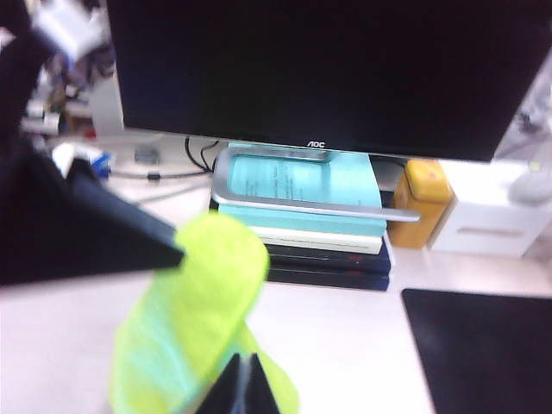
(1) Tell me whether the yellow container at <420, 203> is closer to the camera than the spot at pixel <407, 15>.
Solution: No
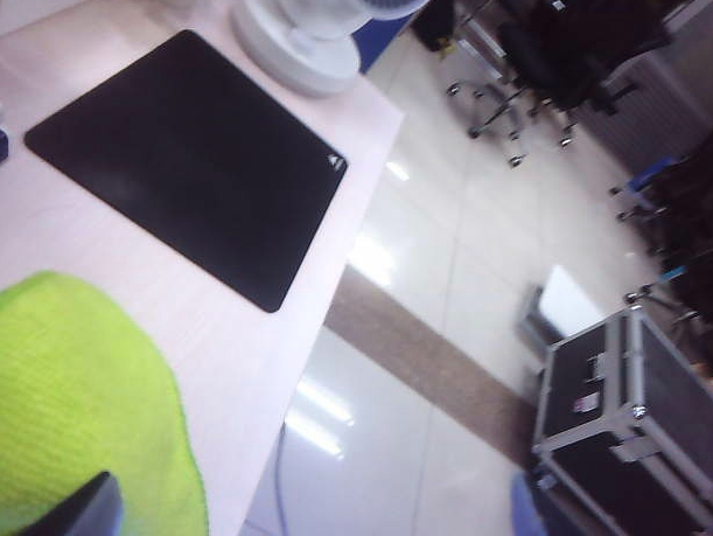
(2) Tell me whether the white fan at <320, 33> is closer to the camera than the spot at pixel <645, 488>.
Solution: Yes
